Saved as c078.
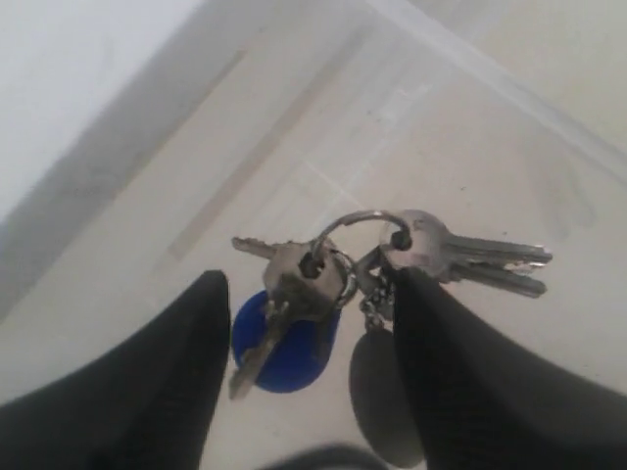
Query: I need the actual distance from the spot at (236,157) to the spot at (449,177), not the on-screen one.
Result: roughly 0.151 m
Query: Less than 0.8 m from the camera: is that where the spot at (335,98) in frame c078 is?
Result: yes
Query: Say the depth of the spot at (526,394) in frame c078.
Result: roughly 0.066 m
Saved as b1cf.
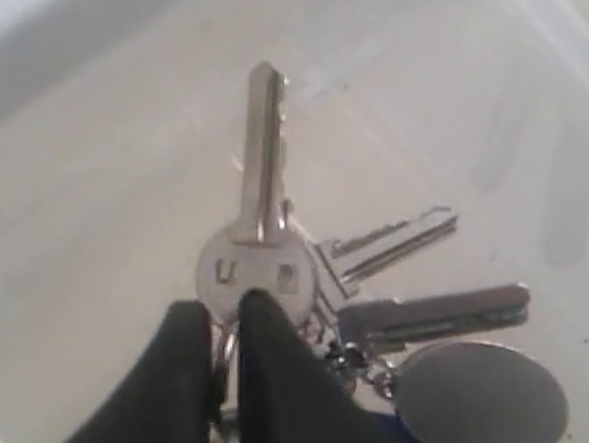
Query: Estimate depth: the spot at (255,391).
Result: roughly 0.095 m
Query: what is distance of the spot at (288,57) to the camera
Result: roughly 0.326 m
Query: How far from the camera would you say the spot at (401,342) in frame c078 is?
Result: roughly 0.114 m
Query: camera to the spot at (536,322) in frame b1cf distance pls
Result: roughly 0.324 m
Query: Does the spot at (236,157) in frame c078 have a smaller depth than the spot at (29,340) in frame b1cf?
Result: no
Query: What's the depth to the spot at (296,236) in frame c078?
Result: roughly 0.322 m
